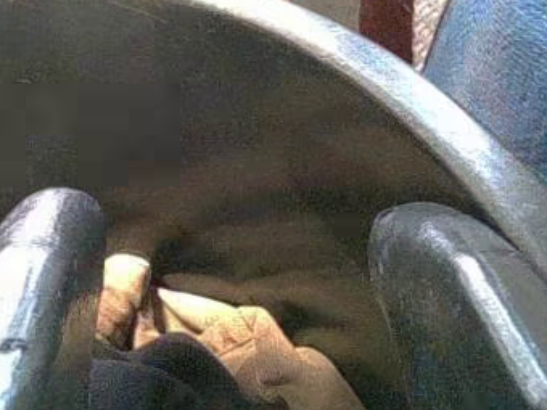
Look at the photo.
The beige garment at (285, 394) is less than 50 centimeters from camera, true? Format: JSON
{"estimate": true}

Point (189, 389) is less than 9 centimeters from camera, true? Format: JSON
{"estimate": false}

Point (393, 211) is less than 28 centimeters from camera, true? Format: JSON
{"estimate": true}

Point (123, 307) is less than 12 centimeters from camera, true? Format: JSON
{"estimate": false}

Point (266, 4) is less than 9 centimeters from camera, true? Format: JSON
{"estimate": false}

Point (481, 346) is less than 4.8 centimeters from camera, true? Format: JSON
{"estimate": false}

